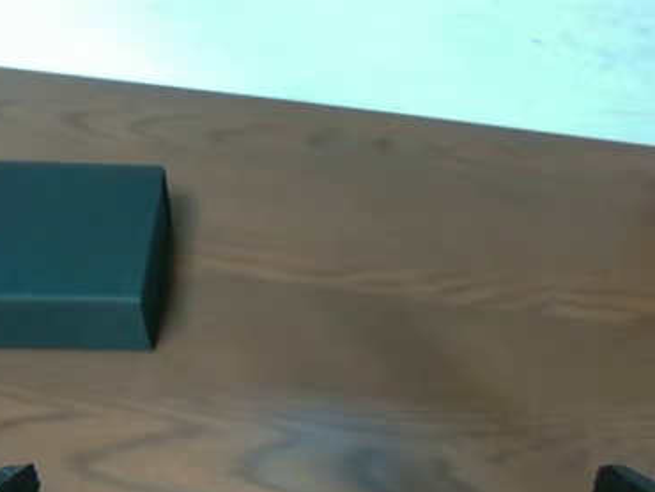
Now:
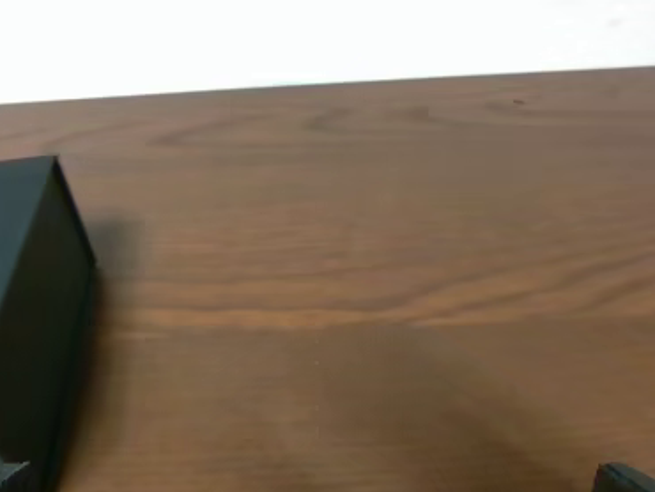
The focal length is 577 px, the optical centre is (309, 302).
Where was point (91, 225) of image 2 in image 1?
[167, 195]
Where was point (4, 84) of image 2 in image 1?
[103, 65]
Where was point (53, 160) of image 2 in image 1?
[161, 168]
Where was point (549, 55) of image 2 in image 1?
[482, 113]
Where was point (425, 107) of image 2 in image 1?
[389, 139]
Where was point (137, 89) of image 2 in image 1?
[196, 85]
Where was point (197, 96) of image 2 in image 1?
[237, 99]
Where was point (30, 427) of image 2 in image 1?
[151, 314]
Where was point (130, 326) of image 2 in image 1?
[189, 266]
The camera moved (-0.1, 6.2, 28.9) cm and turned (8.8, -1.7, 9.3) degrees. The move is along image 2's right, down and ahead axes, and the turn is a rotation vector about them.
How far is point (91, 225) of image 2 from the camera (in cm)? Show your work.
Same point in image 1: (167, 195)
Lens distortion: small
Corrected for the turn = (167, 195) rotated by (-8.8, 1.7, -9.3) degrees = (179, 307)
Disparity in x = 179 - 91 = 88 px
Pixels from centre = 179 - 309 = -130 px
Depth = (focal length * move right - pixels from centre * move ahead) / disparity = (577 * (-0.1) - (-130) * 28.9) / 88 = (-57.7 - (-3757)) / 88 = 3699.3 / 88 = 42.0 cm
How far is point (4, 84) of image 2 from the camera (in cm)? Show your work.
Same point in image 1: (103, 65)
Lens distortion: small
Corrected for the turn = (103, 65) rotated by (-8.8, 1.7, -9.3) degrees = (104, 197)
Disparity in y = 197 - 84 = 113 px
Pixels from centre = 197 - 302 = -105 px
Depth = (focal length * move down - pixels from centre * move ahead) / disparity = (577 * 6.2 - (-105) * 28.9) / 113 = (3577.4 - (-3034.5)) / 113 = 6611.9 / 113 = 58.5 cm
